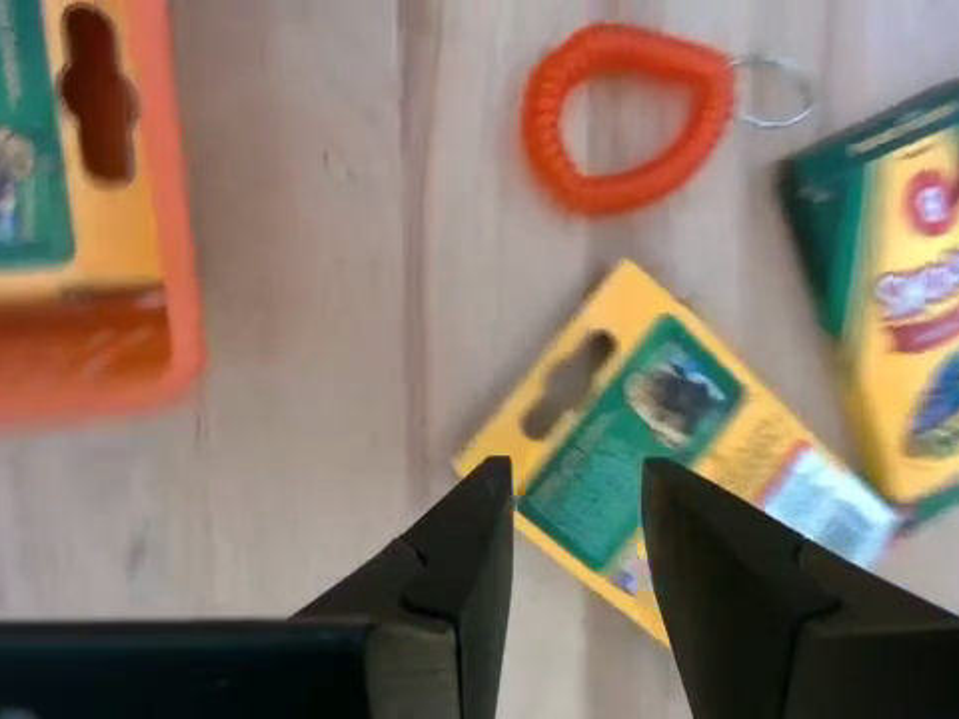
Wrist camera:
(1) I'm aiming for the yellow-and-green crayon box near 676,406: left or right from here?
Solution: Right.
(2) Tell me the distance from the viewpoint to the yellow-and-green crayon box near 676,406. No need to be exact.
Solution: Roughly 0.17 meters.
